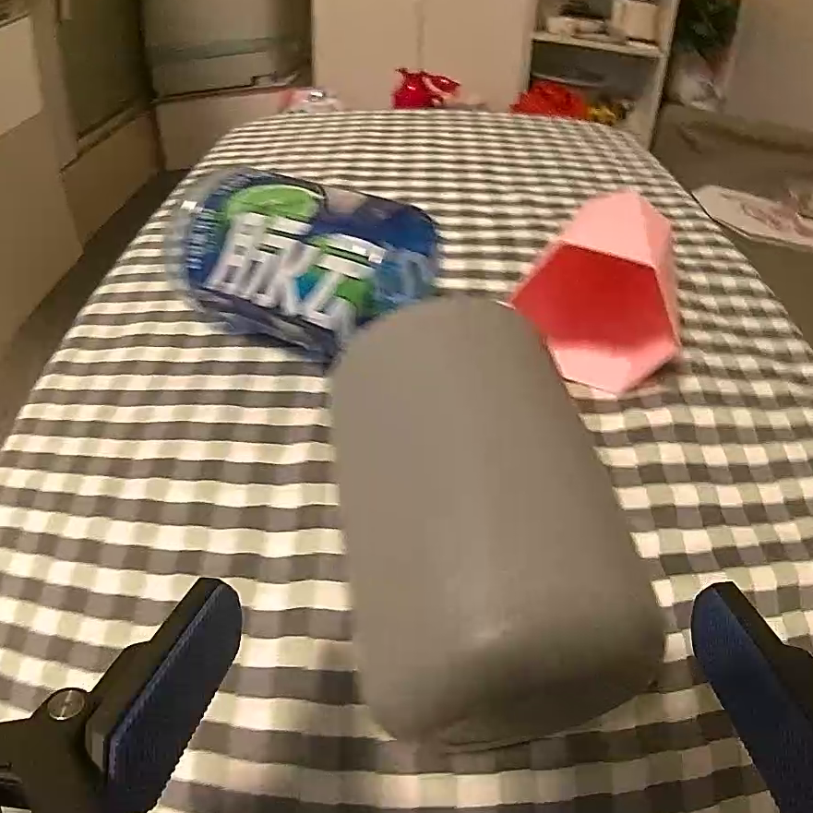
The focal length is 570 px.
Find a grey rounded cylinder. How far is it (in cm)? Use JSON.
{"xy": [486, 524], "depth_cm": 10.7}
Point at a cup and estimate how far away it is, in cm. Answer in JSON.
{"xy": [602, 298], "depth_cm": 22.1}
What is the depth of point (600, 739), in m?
0.135
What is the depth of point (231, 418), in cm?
20.9
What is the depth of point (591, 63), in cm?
174.6
